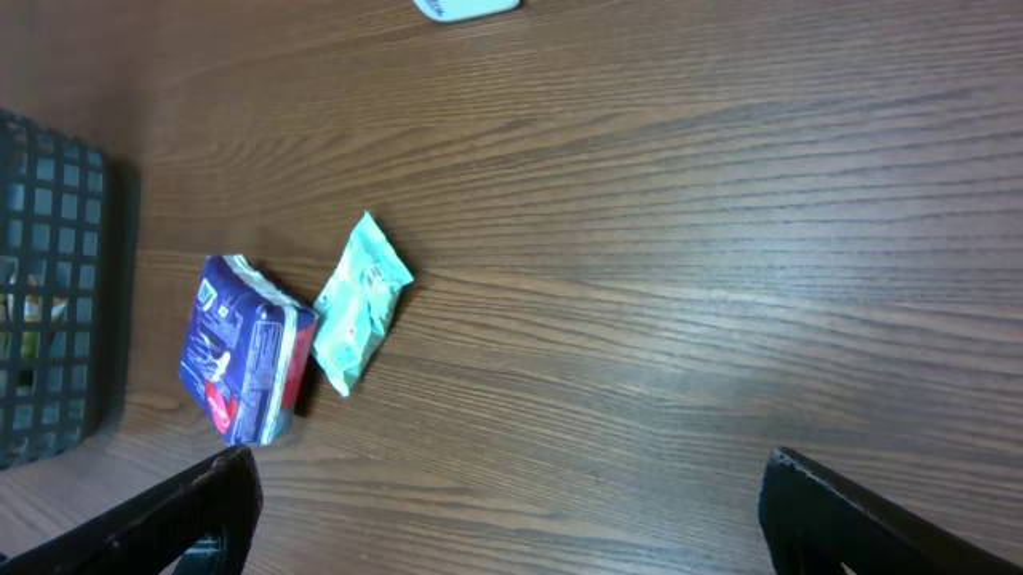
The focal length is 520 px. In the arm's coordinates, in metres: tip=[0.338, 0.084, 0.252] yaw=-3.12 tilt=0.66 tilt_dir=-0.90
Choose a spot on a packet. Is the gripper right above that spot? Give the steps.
Packet: pixel (357, 301)
Going straight down, the gripper lands at: (681, 372)
Gap right in the picture: about -0.247 m
Gap up in the picture: about 0.048 m
Picture right, in the arm's axes = (cos(yaw), sin(yaw)) = (cos(-3.12), sin(-3.12)) = (-1.000, -0.022)
Picture up, in the arm's axes = (-sin(yaw), cos(yaw)) = (0.022, -1.000)
Move = gap right * picture right + gap up * picture up = -0.247 * (-1.000, -0.022) + 0.048 * (0.022, -1.000) = (0.248, -0.043) m
Target = tip + move = (0.338, 0.084) + (0.248, -0.043) = (0.586, 0.041) m
Length of the move = sqrt(0.248^2 + (-0.043)^2) = 0.252 m
Lined up (within 0.02 m)? 0.252 >= 0.02, so no
